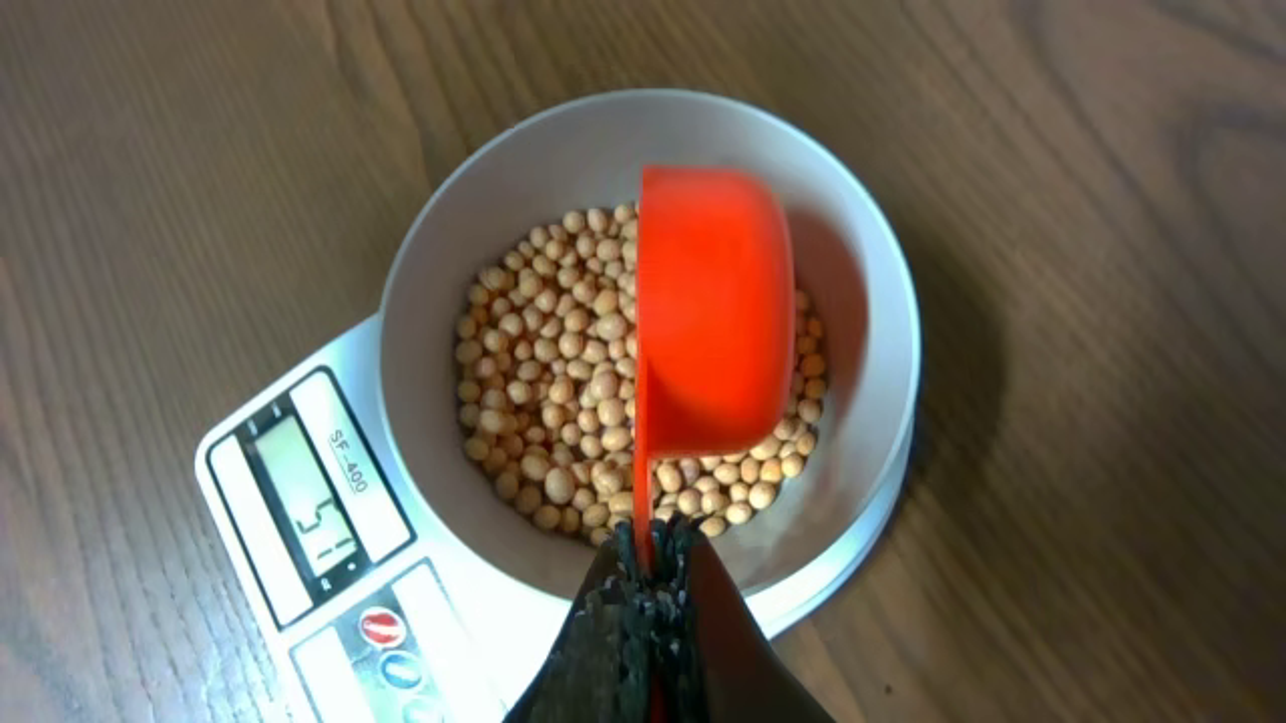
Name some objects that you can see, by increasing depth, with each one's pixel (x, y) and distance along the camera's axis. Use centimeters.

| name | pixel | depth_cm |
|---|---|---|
| beige soybean | [547, 517] | 16.2 |
| beige soybean | [559, 485] | 16.4 |
| beige soybean | [529, 499] | 16.4 |
| beige soybean | [595, 515] | 16.4 |
| beige soybean | [762, 495] | 16.7 |
| white bowl | [591, 151] | 16.7 |
| beige soybean | [668, 474] | 16.8 |
| beige soybean | [613, 438] | 17.4 |
| white digital kitchen scale | [364, 603] | 20.1 |

